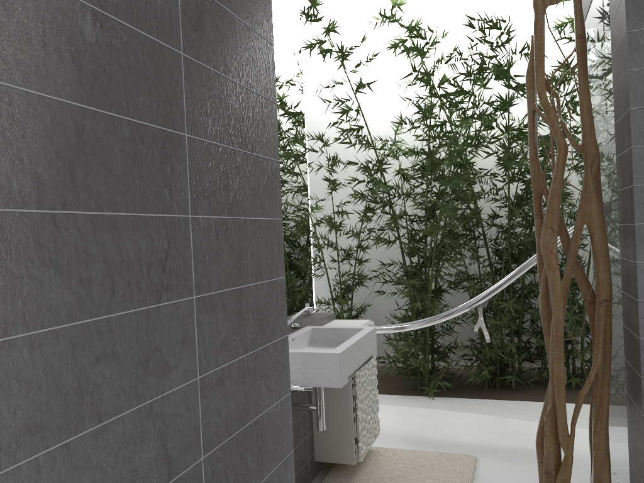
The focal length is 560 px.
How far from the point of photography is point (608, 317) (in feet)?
6.79

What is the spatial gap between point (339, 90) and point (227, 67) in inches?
224

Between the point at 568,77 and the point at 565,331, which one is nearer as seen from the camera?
the point at 568,77

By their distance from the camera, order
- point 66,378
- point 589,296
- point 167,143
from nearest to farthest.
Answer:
point 66,378, point 167,143, point 589,296

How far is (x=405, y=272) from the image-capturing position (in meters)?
5.52

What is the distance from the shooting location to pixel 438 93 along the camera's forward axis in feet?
20.3

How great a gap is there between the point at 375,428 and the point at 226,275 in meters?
2.63

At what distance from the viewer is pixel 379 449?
3.40 metres

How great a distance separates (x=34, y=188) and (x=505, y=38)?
616cm

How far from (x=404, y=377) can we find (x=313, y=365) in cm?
379

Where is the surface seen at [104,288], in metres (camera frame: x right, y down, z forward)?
(-0.28, 0.06, 0.72)

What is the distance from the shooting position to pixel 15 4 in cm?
61

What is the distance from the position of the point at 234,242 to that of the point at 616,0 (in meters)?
1.87

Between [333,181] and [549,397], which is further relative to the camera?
[333,181]

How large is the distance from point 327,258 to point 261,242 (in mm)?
5487

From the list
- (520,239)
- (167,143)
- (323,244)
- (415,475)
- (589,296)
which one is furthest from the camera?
(323,244)

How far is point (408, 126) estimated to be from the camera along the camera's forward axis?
6298 mm

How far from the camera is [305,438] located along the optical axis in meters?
2.98

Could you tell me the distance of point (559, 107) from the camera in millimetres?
2200

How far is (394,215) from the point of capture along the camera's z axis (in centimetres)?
542

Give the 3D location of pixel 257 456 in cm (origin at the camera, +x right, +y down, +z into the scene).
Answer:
(-13, 43, 111)

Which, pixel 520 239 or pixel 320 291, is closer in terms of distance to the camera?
pixel 520 239

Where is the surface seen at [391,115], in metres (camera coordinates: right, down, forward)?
(0.79, -1.44, 6.36)
